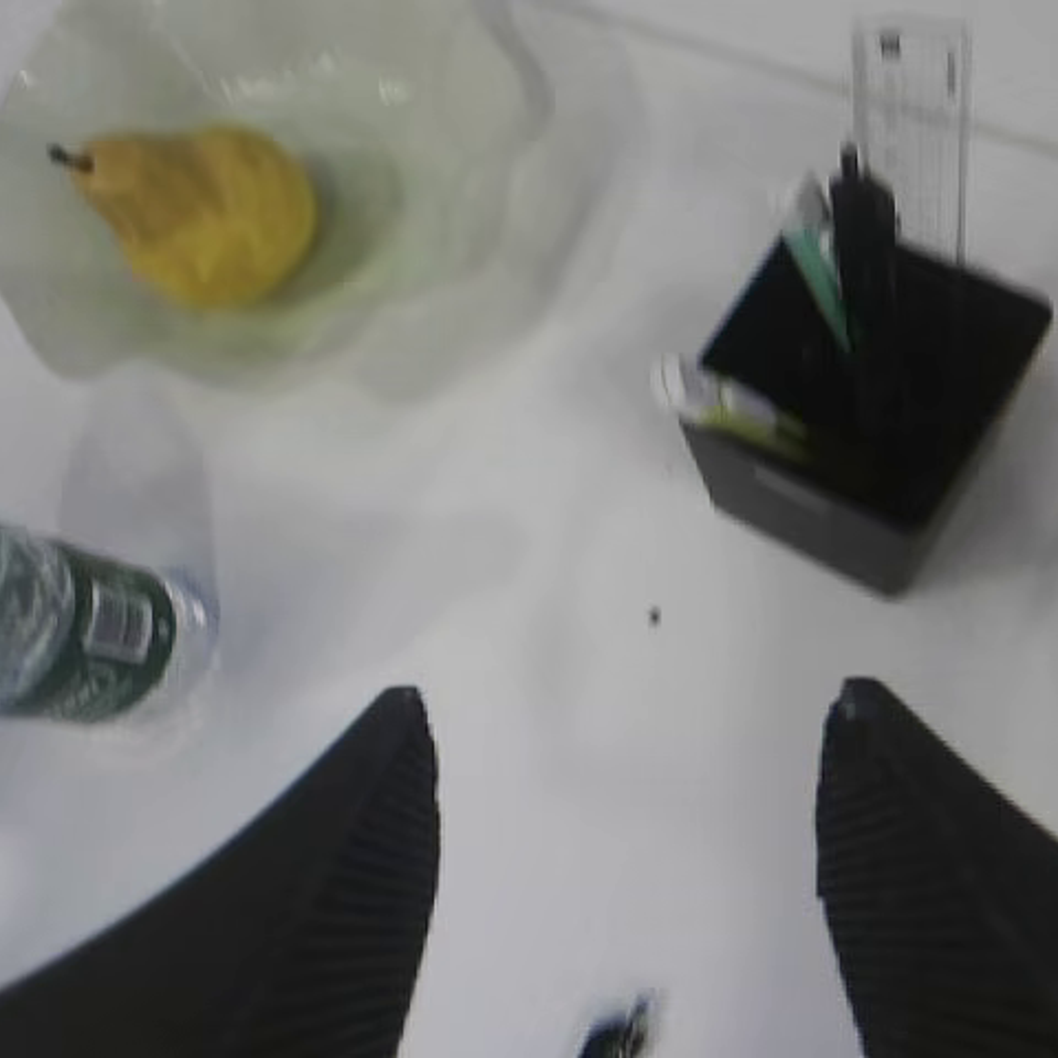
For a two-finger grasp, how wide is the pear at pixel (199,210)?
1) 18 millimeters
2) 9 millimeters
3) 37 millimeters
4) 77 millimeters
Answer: 4)
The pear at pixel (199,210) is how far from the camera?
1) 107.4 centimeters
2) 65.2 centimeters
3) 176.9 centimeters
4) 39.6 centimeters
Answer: 4)
